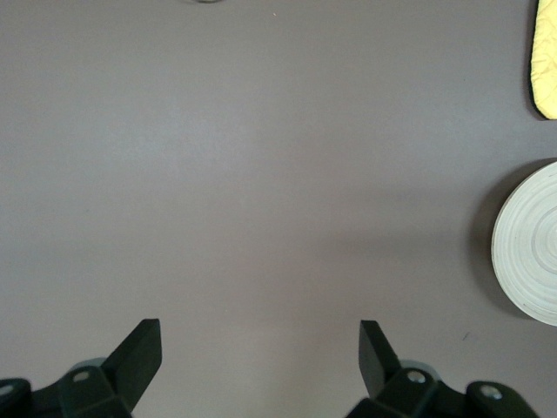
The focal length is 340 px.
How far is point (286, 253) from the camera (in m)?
0.624
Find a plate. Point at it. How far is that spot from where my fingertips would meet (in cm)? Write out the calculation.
Where the fingertips would meet: at (260, 340), depth ≈ 16.4 cm
Plate: at (525, 232), depth ≈ 58.9 cm
Ahead = object depth - fingertip depth = 58.9 - 16.4 = 42.5 cm
Right of the fingertips ≈ 44.0 cm
Down from the fingertips ≈ -2.7 cm
Straight-line distance = sqrt(ahead^2 + right^2 + down^2) = sqrt(42.5^2 + 44.0^2 + (-2.7)^2) = 61.2 cm
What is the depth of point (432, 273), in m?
0.623
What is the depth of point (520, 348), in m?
0.641
